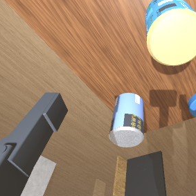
[INFO] depth to the can near x=173, y=30: 159 millimetres
[INFO] depth at point x=55, y=134: 2377 millimetres
[INFO] nearest pick (point x=0, y=79, point x=142, y=86): Point x=142, y=86
